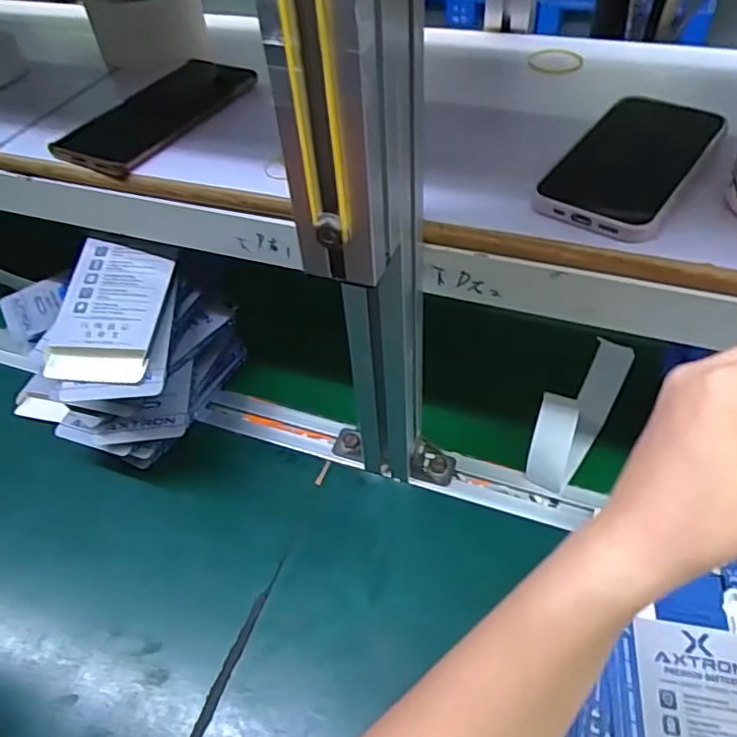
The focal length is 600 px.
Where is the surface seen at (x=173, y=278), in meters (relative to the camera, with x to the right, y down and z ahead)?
(-0.155, -0.072, 0.480)

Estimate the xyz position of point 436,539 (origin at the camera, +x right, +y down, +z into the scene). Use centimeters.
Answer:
(5.4, 13.5, 47.7)

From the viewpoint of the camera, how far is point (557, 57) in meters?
0.500

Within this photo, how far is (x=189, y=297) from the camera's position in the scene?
507 millimetres

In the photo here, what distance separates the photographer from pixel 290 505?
1.670ft

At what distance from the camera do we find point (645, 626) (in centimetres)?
38.5

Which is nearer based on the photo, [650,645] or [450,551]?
[650,645]

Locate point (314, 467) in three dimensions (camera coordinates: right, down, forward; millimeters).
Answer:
(-47, 87, 527)

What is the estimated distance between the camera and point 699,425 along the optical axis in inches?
9.44

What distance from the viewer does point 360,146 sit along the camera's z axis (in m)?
0.245

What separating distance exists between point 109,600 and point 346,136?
1.282 feet

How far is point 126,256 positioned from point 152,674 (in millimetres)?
313

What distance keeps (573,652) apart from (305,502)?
28.4 cm

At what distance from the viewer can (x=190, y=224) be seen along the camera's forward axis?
17.20 inches

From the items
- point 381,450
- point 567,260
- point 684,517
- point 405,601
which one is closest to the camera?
point 684,517

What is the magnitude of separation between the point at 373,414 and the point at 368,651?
16.9 cm

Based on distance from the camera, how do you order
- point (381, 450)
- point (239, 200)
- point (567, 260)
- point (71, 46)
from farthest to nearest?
point (71, 46) > point (381, 450) > point (239, 200) > point (567, 260)

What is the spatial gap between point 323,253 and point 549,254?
0.136 m

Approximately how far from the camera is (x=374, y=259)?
290 millimetres

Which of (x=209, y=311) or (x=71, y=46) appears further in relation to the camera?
(x=71, y=46)

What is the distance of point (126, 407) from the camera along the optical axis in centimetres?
47.3

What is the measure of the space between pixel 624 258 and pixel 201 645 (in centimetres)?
38.5
